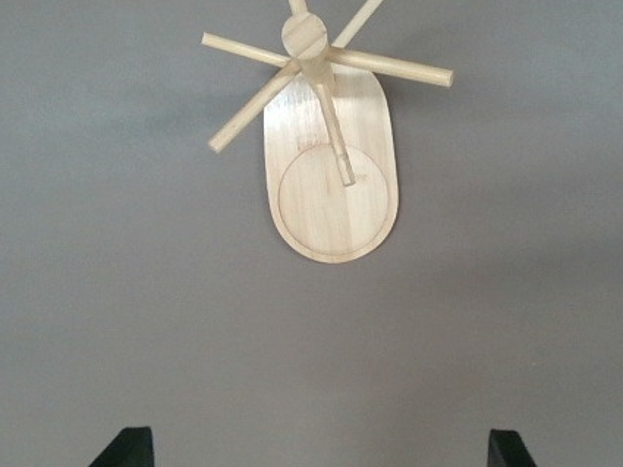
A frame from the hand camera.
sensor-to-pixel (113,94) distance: 0.61 metres.
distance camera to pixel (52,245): 0.64 metres.
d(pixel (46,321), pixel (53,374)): 0.06 metres.
